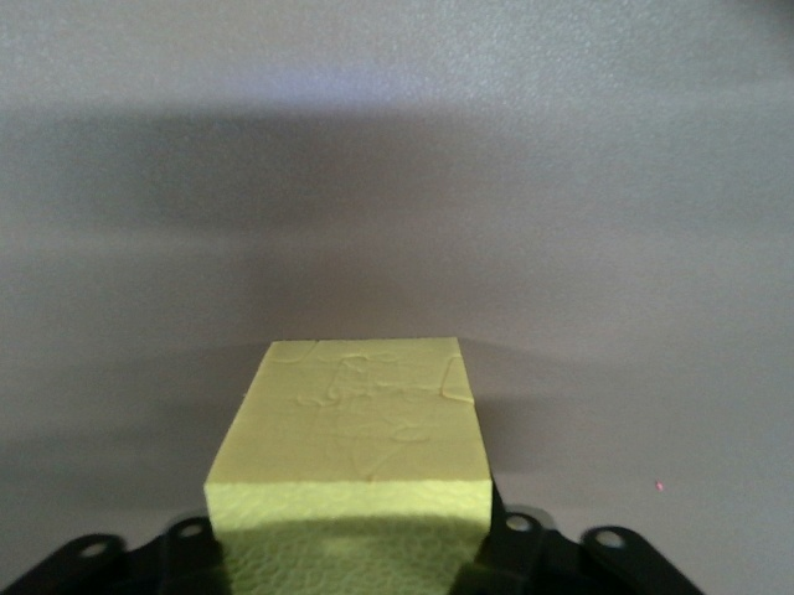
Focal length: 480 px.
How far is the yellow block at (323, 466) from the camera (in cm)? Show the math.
Physical span ≈ 5.8 cm
Endpoints: (212, 466), (486, 466)
Apparent span = 486 − 212 = 274 px
Distance from the camera = focal length × physical span ÷ apparent span = 480 × 5.8 ÷ 274 = 10.2 cm
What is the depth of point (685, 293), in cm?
14.5
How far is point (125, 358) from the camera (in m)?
0.155
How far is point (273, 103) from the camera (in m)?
0.126
